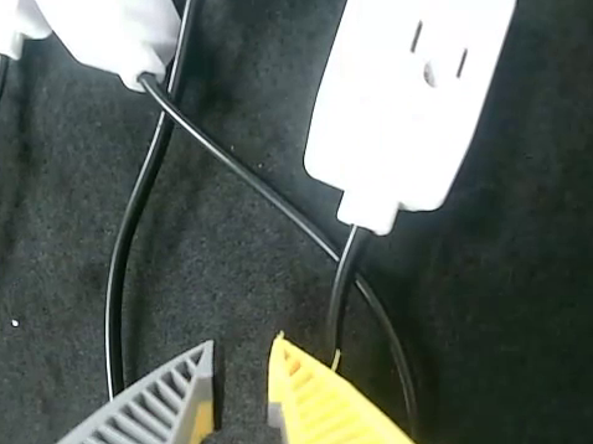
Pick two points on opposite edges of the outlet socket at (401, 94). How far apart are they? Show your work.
True size ≈ 3.4 cm
Opposite edges: (325, 70), (477, 119)
Apparent size = √((477 - 325)² + (119 - 70)²) = 160 px
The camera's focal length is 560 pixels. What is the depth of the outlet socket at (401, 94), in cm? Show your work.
Distance = focal length · true size / apparent size = 560 · 3.4 / 160 = 11.9 cm
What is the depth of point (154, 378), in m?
0.112
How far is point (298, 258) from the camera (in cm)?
14.5
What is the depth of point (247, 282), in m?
0.150
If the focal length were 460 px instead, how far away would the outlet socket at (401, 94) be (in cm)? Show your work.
Distance = focal length · true size / apparent size = 460 · 3.4 / 160 = 9.8 cm
